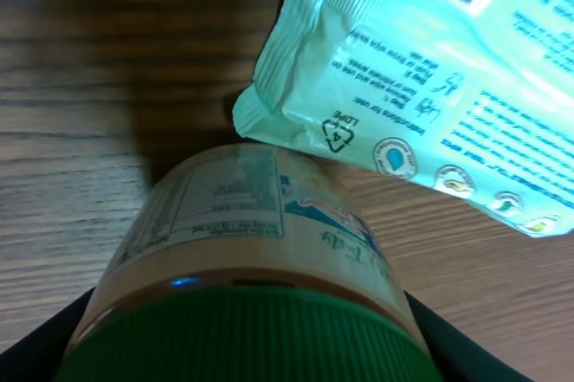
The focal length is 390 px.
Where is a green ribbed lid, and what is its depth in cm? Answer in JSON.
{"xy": [239, 334], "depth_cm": 5.6}
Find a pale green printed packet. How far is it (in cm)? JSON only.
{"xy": [444, 72], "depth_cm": 9.4}
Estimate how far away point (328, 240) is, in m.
0.075
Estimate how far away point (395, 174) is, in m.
0.104
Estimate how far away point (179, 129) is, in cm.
11.2
